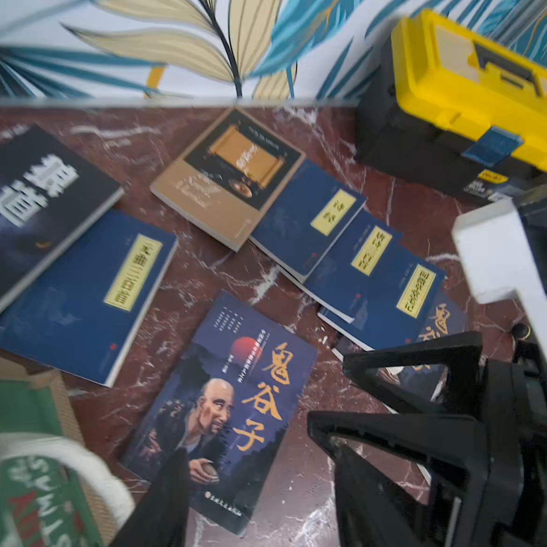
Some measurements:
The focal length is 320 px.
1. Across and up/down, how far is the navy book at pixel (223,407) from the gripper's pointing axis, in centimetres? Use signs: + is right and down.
(-4.4, 19.8)
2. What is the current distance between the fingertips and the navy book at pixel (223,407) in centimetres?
28.5
